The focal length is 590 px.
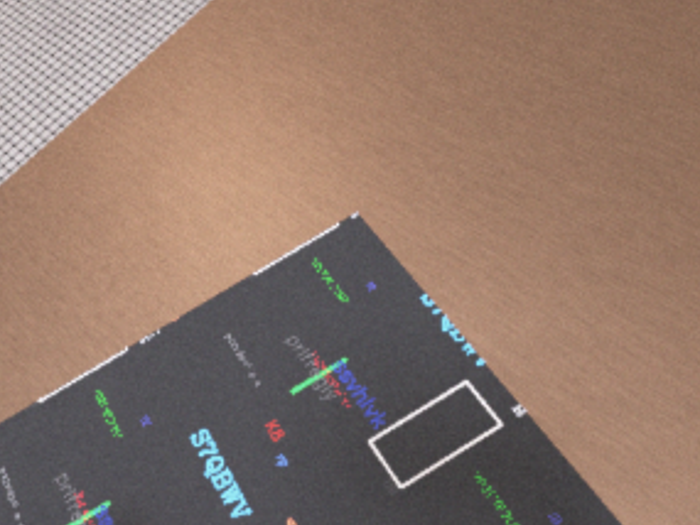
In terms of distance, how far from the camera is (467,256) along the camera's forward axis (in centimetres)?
23.6

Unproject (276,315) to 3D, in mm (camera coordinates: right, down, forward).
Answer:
(-24, 17, 187)

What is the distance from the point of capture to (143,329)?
22.7cm

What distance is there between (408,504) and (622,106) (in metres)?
0.192

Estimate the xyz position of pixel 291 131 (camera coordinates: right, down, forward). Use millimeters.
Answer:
(-28, -59, 276)

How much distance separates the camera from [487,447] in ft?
0.536

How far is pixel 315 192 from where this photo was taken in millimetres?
257

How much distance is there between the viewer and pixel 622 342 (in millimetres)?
216

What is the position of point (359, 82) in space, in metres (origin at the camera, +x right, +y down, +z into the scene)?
(0.002, -0.082, 0.288)

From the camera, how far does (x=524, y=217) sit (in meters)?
0.244

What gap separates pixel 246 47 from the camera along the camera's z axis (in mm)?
306

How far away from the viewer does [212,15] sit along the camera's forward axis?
0.321m

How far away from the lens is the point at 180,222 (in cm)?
25.3
